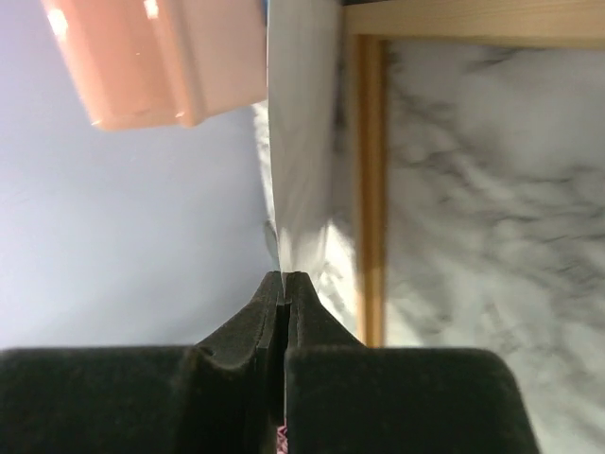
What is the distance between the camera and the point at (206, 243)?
That's 78.4 centimeters.
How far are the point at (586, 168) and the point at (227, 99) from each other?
~38.6 centimeters
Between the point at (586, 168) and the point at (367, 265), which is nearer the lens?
The closer one is the point at (586, 168).
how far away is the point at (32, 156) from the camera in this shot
Roughly 59.3 centimeters from the viewpoint.
